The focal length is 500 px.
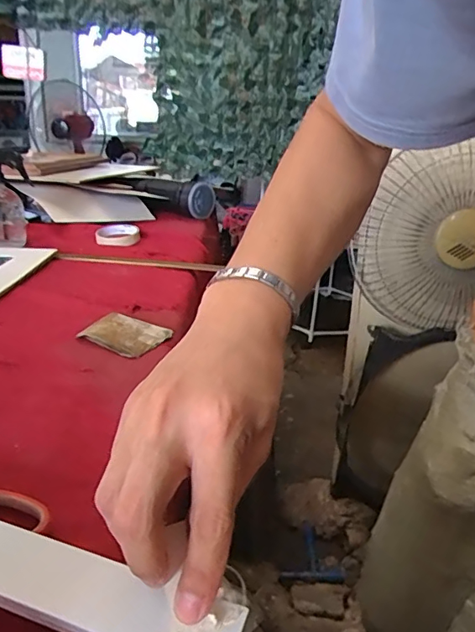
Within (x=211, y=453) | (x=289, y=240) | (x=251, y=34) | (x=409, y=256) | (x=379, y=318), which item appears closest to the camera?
(x=211, y=453)

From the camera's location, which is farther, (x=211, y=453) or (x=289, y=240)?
(x=289, y=240)

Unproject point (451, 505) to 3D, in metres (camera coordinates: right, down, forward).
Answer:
(0.339, 0.302, 0.794)

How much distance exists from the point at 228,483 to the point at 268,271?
0.13m

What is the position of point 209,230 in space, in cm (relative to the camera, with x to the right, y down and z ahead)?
(-6.8, -20.7, 121.3)

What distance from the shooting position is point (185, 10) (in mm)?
1892

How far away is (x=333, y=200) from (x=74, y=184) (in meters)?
0.93

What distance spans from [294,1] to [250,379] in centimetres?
201.5

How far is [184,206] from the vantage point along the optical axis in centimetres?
121.0

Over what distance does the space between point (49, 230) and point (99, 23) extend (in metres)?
1.27

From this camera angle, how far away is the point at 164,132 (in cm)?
203.7

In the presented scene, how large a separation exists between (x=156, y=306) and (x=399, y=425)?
840mm

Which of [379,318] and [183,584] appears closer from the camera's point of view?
[183,584]

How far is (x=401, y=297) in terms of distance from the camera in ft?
3.54

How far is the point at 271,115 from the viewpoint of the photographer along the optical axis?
1.99 metres

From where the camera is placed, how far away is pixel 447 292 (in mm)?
1070

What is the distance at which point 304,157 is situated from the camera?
15.06 inches

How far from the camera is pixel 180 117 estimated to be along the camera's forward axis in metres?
2.01

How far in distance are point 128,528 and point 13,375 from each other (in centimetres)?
32.1

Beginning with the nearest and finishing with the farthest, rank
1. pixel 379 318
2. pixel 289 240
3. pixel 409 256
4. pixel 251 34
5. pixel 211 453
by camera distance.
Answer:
pixel 211 453 < pixel 289 240 < pixel 409 256 < pixel 379 318 < pixel 251 34

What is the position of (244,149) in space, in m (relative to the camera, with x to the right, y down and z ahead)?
(0.029, -0.676, 2.027)

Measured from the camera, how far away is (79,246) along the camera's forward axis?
948 millimetres

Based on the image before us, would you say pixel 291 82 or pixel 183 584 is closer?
pixel 183 584
